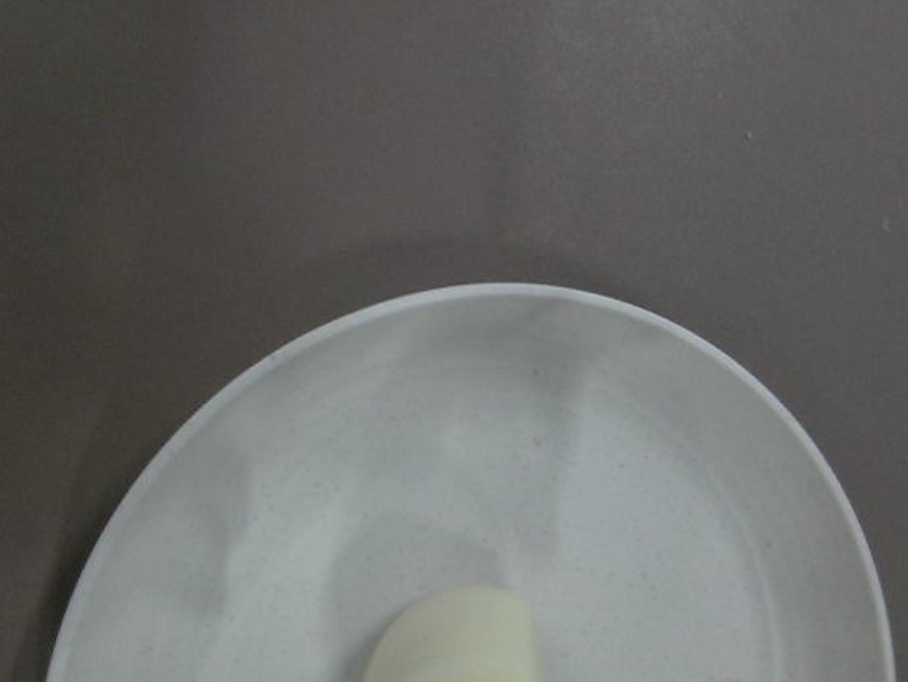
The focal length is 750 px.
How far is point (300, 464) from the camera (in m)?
0.18
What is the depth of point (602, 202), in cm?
21.0
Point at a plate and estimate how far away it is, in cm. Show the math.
Position in the image: (544, 442)
Endpoints: (135, 483), (838, 483)
Apparent size = 838 − 135 = 703 px
True size ≈ 16.7 cm
Depth = focal length × true size / apparent size = 750 × 16.7 / 703 = 17.8 cm
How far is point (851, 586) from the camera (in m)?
0.19
